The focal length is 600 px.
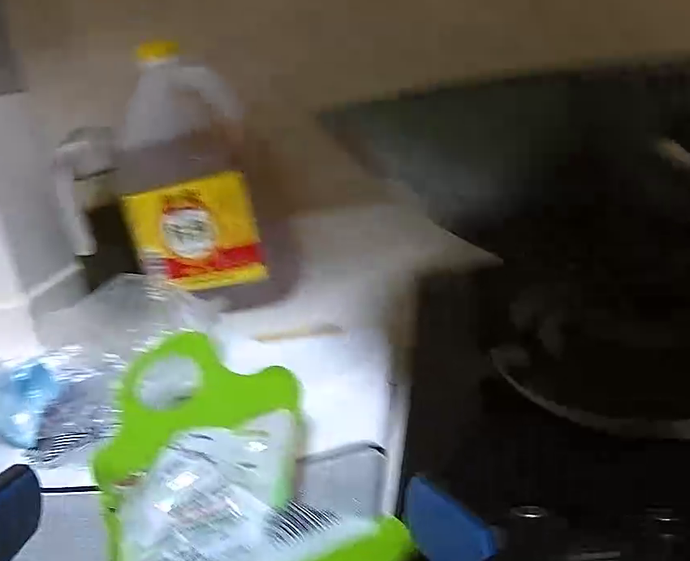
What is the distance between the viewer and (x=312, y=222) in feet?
2.005

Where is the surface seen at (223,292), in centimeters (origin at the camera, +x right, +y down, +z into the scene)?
(-10.7, 1.0, 53.4)

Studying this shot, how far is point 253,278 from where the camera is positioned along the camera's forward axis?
523mm

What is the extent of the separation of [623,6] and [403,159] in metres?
0.442

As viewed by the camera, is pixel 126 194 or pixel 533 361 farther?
pixel 126 194

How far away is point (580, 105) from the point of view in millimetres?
157

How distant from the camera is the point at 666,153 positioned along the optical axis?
0.157m

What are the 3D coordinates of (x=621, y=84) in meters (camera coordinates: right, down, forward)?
(0.074, -0.051, 0.143)

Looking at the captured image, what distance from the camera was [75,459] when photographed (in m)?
0.310

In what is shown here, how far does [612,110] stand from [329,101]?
454 mm

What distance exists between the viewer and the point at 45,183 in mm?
589

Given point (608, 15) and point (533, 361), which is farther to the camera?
point (608, 15)

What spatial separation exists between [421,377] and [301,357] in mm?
73

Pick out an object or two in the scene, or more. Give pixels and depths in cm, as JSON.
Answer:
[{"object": "black stove", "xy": [653, 390], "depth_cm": 26.9}]

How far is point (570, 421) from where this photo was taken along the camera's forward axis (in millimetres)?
276

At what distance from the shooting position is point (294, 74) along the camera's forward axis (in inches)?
22.64

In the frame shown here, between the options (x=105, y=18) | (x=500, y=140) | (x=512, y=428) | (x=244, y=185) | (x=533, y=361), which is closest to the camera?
(x=500, y=140)

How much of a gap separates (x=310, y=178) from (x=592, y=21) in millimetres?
332
